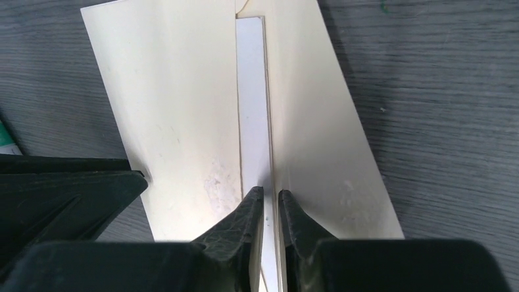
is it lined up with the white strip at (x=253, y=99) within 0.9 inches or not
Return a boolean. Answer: false
